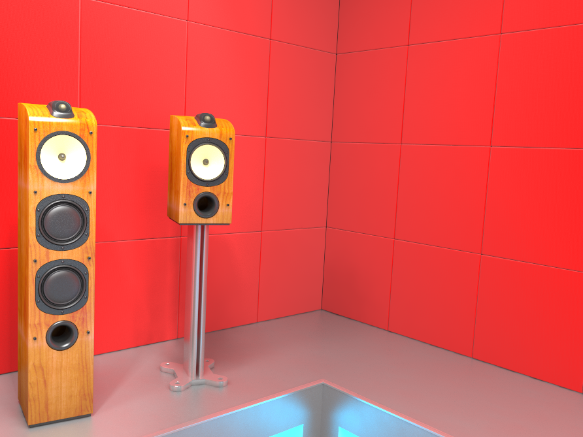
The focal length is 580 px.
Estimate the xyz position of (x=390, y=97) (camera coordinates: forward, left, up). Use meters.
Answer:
(3.05, -0.52, 0.64)

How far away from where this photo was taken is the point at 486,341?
8.86 feet

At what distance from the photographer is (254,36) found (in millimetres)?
2914

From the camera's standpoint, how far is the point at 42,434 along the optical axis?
1.82 metres

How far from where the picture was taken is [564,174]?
242cm

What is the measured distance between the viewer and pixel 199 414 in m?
2.02

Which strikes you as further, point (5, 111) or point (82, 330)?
point (5, 111)

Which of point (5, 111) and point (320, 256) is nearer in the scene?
point (5, 111)

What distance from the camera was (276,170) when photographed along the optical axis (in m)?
3.12

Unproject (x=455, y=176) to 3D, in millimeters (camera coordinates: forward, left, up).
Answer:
(2791, -786, 201)

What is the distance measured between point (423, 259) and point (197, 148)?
138 cm

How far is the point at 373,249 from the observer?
3.18 m

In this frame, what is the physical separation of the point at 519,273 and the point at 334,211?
3.74 ft

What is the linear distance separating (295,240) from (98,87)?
1371 millimetres

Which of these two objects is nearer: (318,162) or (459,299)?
(459,299)

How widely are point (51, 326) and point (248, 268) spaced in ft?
4.37

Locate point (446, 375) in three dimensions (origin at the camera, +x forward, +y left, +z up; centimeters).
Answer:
(252, -67, -68)

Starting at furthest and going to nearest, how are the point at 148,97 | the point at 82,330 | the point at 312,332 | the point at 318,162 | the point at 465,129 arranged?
1. the point at 318,162
2. the point at 312,332
3. the point at 465,129
4. the point at 148,97
5. the point at 82,330

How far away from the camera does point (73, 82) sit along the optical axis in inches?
91.5

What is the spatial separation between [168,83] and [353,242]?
1.35 m

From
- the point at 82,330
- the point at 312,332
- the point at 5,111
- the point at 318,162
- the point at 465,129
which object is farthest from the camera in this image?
the point at 318,162

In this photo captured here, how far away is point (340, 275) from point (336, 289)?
9 cm

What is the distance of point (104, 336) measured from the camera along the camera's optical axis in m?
2.55
